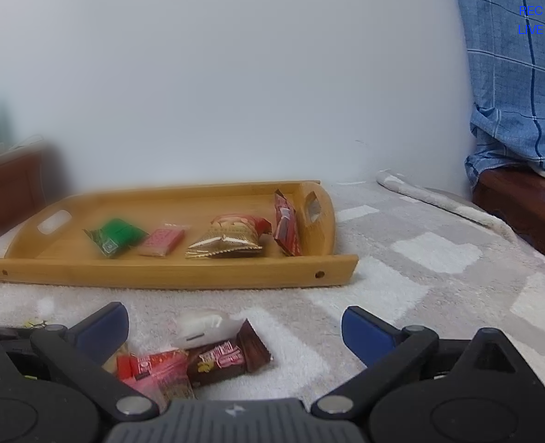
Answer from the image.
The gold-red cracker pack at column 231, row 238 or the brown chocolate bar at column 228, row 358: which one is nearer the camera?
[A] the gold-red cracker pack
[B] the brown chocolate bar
[B]
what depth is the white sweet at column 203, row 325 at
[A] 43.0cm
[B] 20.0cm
[B]
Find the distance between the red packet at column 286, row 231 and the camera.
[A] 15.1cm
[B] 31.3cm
[B]
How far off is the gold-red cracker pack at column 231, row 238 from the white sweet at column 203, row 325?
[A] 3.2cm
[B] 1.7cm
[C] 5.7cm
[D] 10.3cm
[D]
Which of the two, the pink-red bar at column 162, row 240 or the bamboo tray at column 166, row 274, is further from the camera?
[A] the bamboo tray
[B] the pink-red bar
[B]
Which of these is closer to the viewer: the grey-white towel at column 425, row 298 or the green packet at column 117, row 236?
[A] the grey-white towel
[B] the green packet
[A]
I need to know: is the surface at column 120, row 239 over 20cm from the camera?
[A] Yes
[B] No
[A]
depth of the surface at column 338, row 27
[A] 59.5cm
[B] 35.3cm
[A]
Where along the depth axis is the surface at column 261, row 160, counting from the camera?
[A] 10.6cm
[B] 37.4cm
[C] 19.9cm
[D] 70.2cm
[D]
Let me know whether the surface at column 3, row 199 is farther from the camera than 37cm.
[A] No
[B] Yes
[B]
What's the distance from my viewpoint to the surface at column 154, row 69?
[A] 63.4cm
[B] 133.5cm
[A]
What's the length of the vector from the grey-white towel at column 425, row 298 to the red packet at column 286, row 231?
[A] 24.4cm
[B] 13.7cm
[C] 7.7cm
[B]
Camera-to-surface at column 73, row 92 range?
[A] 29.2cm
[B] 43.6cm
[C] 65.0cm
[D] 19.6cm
[C]
